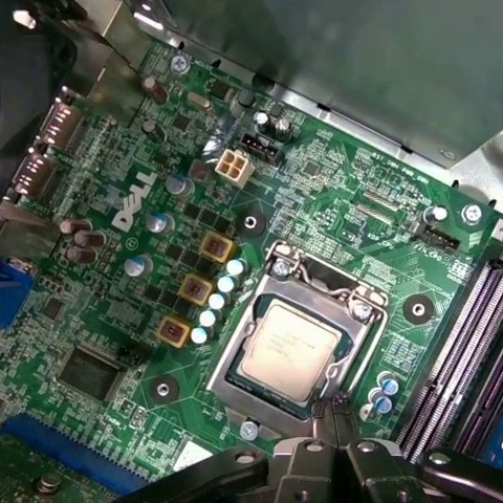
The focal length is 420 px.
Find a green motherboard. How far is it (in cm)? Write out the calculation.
Position in the image: (333, 198)
Edge pixels: (135, 471), (312, 117)
Span in the image = sqrt((312 - 135)^2 + (471 - 117)^2) = 396 px
Actual span ≈ 15.9 cm
Distance = focal length * actual span / span in the image = 420 * 15.9 / 396 = 16.9 cm
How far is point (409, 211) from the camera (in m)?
0.166
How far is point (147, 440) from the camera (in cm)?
16.4
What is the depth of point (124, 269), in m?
0.167
